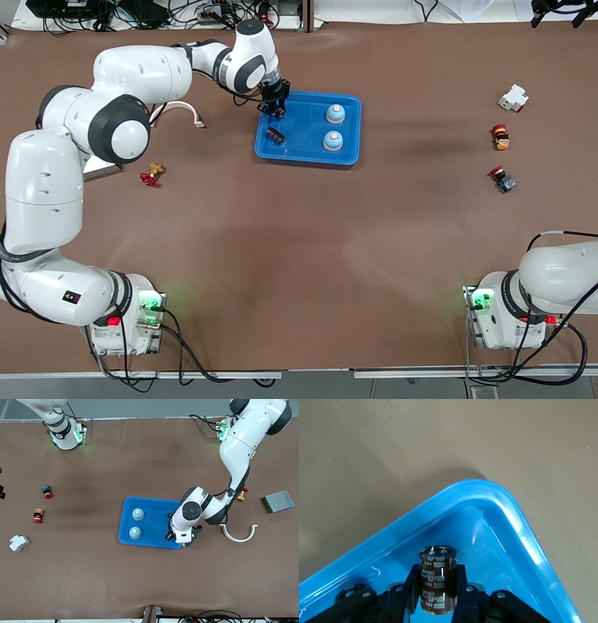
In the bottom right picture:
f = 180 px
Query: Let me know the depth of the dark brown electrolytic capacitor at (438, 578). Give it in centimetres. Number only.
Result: 12.7
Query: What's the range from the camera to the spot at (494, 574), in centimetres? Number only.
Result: 17.6
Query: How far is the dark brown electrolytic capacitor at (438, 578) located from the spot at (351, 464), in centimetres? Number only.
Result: 11.2
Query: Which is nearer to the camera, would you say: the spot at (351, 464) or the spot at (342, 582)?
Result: spot at (351, 464)
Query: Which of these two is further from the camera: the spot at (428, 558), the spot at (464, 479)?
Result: spot at (464, 479)
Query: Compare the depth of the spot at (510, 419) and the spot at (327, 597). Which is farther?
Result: spot at (327, 597)
